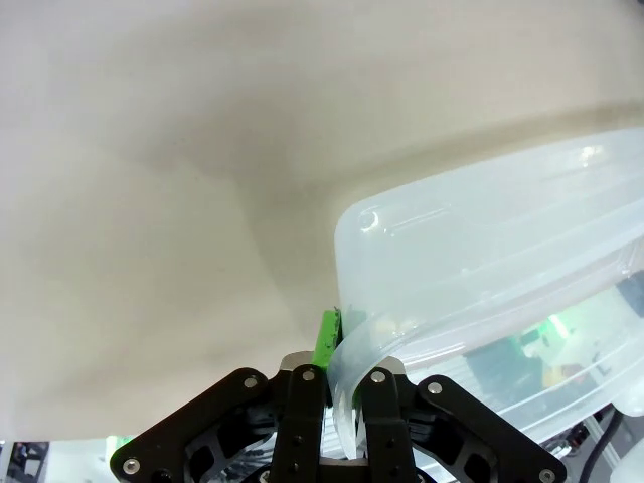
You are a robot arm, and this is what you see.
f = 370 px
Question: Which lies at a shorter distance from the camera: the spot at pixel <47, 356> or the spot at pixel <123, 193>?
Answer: spot at pixel <123, 193>

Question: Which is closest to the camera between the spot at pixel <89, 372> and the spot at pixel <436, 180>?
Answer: spot at pixel <436, 180>

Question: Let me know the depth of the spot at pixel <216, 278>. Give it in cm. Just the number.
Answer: 20.2

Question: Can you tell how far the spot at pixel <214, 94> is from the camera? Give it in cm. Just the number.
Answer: 14.7

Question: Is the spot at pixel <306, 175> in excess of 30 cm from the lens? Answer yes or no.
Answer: No.

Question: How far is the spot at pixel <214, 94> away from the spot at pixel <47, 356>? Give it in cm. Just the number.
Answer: 22.9

